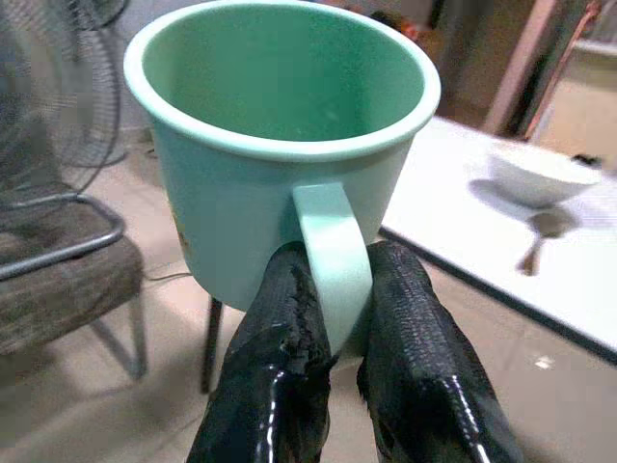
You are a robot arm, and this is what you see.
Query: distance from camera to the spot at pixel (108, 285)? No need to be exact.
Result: approx. 698 millimetres
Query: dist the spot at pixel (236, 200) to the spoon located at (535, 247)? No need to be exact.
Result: approx. 440 millimetres
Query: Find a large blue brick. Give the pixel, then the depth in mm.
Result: I can't tell, because I don't see any large blue brick.
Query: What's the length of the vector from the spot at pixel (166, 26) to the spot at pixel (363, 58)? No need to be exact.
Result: approx. 60 millimetres
